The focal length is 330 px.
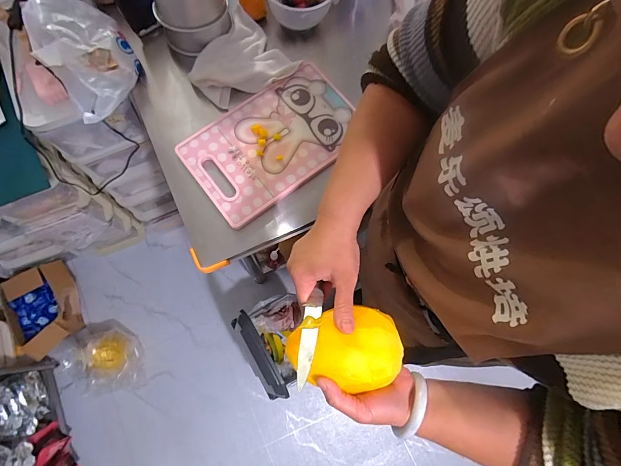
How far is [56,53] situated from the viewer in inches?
25.37

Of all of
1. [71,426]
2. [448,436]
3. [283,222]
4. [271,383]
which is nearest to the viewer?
[448,436]

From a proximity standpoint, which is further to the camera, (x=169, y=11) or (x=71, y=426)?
(x=71, y=426)

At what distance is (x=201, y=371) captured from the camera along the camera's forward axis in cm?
122.2

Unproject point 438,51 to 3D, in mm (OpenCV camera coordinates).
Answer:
(116, -167, 329)

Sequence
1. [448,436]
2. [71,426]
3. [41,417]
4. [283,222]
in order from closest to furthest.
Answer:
[448,436]
[283,222]
[41,417]
[71,426]

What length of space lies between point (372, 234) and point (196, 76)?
50.1 centimetres

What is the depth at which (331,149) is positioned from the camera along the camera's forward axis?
0.698 meters

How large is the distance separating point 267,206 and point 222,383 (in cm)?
87.0

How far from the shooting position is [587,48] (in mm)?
214

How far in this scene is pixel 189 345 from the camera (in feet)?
4.107

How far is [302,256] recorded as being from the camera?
394 millimetres

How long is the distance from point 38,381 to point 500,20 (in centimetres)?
148.3

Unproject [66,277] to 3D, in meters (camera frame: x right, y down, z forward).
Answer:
(-0.919, 0.166, 1.171)

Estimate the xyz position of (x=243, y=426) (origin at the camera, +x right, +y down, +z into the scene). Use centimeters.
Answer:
(-24.7, 70.3, 115.8)

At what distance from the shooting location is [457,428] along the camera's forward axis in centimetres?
36.7

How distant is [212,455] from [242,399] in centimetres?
20.9

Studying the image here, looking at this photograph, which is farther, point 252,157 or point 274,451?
point 274,451

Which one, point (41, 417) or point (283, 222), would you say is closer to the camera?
point (283, 222)

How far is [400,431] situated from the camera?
14.96 inches

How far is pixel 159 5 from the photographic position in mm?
669

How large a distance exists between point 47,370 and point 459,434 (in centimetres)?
135.1

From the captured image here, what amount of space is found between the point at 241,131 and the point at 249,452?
108.1cm
